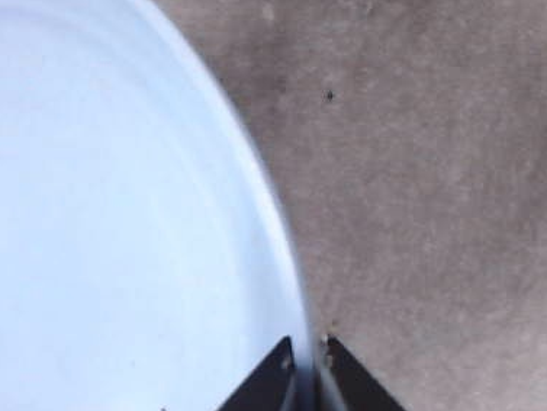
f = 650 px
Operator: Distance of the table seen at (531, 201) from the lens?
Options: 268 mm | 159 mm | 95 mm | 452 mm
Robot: 268 mm
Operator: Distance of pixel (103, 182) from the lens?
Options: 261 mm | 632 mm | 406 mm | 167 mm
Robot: 167 mm
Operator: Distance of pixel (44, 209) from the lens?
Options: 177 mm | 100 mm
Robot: 177 mm
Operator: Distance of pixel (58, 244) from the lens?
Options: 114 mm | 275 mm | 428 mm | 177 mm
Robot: 177 mm
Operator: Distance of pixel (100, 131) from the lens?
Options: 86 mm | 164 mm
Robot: 164 mm
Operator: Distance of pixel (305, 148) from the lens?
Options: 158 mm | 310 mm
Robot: 310 mm
